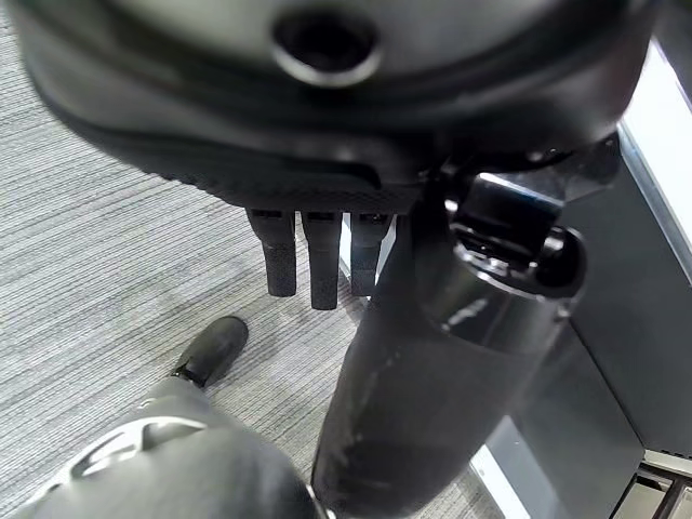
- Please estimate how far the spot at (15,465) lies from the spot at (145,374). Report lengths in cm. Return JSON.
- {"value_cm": 21.5}
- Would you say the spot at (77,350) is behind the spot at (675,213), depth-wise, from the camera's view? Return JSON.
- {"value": true}
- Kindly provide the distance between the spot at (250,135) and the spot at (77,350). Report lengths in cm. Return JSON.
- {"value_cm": 63.9}
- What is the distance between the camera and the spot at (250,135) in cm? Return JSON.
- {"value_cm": 5.6}
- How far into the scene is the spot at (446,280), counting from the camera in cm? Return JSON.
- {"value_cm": 6.5}
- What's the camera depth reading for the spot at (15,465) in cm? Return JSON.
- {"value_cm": 47.4}
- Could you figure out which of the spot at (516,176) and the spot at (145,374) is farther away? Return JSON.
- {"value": "spot at (145,374)"}
